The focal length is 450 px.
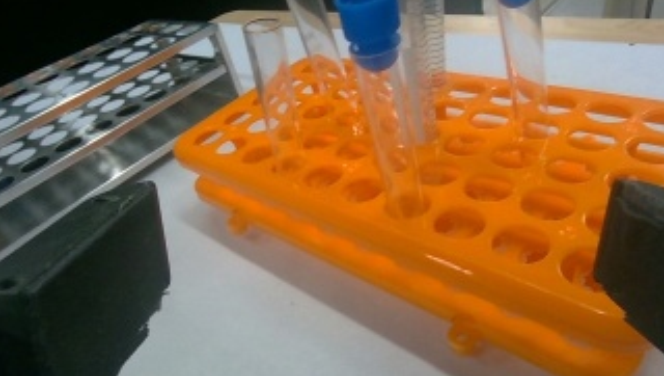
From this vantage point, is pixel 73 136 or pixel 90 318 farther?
pixel 73 136

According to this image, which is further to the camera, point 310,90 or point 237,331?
point 310,90

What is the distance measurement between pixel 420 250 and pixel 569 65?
0.824 feet

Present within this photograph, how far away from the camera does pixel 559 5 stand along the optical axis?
7.148ft

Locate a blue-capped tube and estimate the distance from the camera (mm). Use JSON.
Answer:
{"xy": [380, 98], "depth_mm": 146}

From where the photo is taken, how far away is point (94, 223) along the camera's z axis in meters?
0.07

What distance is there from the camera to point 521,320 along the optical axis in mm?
149

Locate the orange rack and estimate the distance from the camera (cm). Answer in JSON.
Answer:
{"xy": [488, 223], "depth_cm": 15.6}

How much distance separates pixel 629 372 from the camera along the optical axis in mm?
135

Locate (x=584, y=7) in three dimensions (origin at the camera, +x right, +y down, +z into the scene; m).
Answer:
(1.190, -0.851, 2.095)

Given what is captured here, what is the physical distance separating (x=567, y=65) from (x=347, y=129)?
0.20 m

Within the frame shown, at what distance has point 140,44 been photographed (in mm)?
346

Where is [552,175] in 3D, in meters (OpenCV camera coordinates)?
(0.086, -0.005, 0.172)

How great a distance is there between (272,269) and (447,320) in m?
0.10

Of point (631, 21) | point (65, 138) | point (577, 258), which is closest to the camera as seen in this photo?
point (577, 258)

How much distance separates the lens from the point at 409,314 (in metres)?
0.19

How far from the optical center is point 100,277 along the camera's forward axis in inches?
2.79

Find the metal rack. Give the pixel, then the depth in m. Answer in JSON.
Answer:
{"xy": [34, 148], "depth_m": 0.307}

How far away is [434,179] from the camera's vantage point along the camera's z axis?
18.5 cm

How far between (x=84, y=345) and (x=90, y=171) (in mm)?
279
